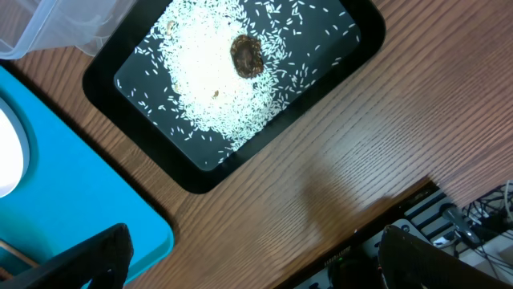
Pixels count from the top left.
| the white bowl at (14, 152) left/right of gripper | left |
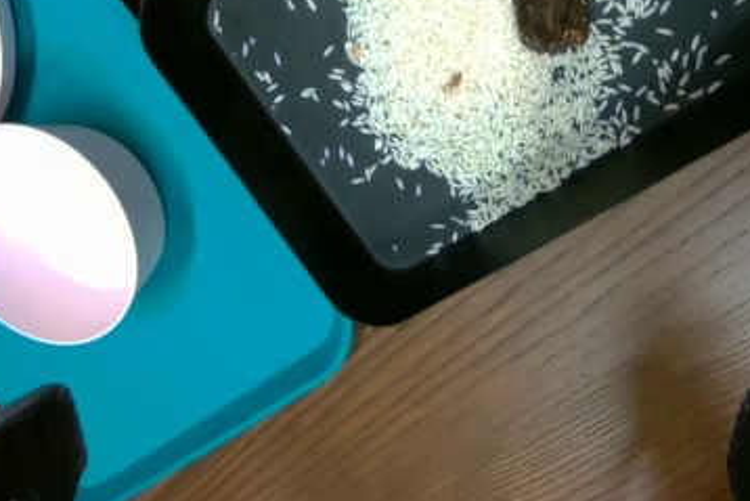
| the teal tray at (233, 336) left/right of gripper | left |
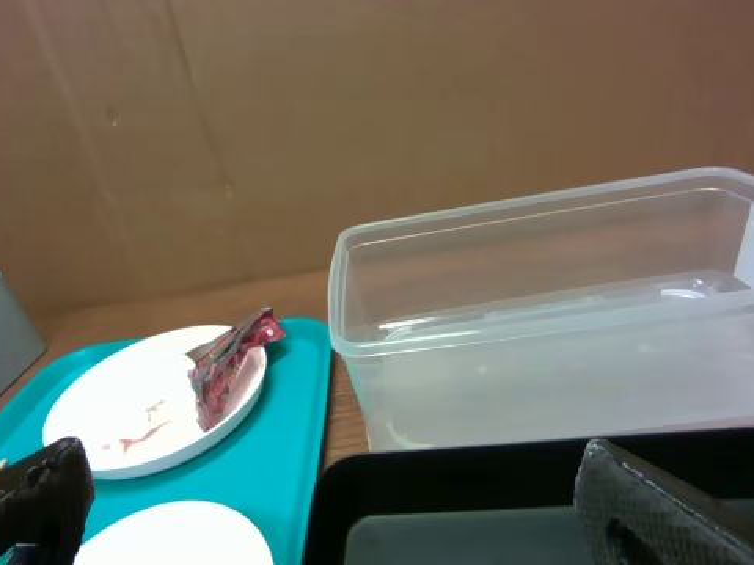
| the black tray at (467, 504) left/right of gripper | right |
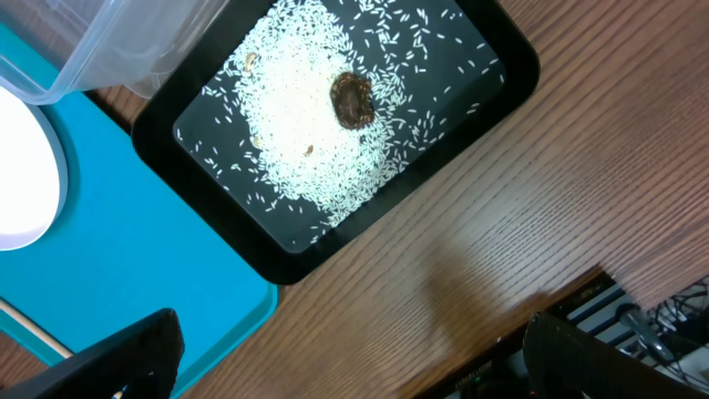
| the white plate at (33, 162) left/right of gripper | left |
